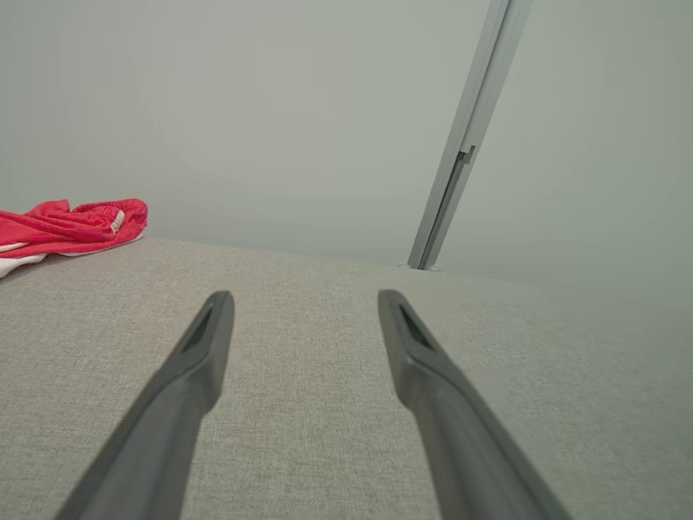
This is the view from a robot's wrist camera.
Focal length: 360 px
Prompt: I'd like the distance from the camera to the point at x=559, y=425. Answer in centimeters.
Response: 27.0 cm

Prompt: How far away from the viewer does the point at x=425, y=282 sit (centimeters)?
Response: 45.7 cm

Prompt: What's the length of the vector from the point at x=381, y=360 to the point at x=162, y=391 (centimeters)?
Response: 23.9 cm

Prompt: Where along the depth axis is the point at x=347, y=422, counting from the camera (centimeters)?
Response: 23.1 cm

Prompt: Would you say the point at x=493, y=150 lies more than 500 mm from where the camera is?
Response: Yes

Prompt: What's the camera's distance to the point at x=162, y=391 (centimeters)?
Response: 6.7 cm

